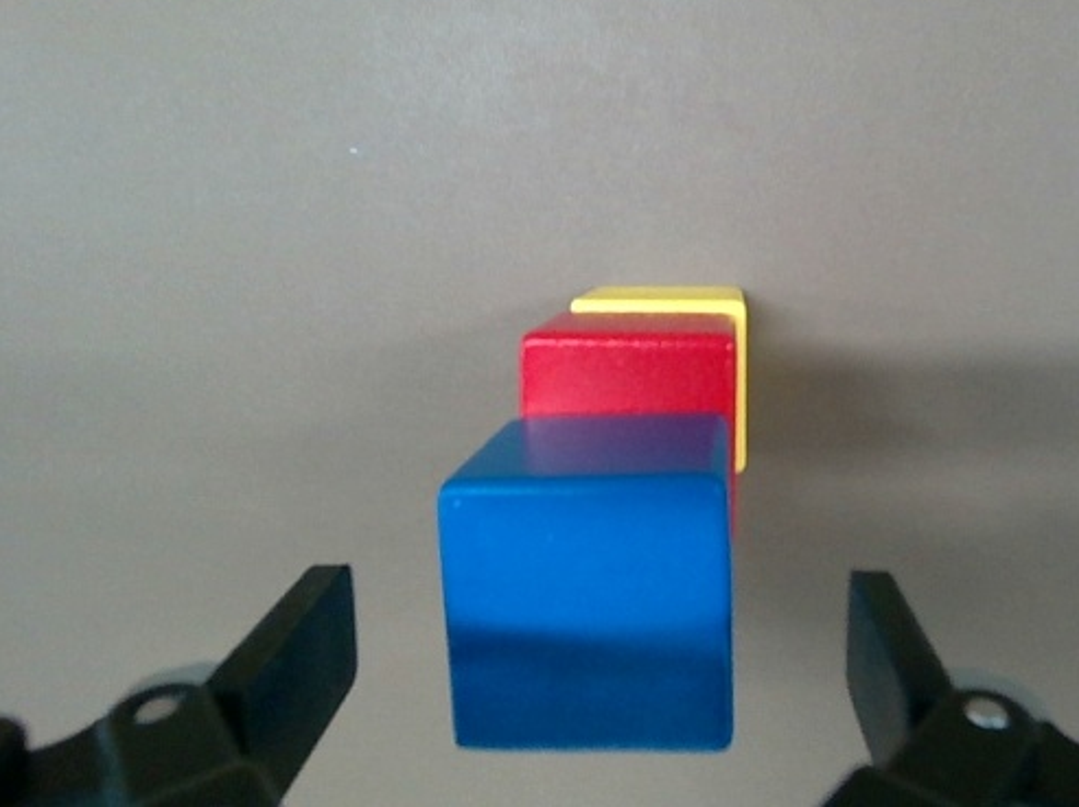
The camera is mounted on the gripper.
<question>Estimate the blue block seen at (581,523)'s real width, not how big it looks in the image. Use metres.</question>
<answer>That'd be about 0.047 m.</answer>
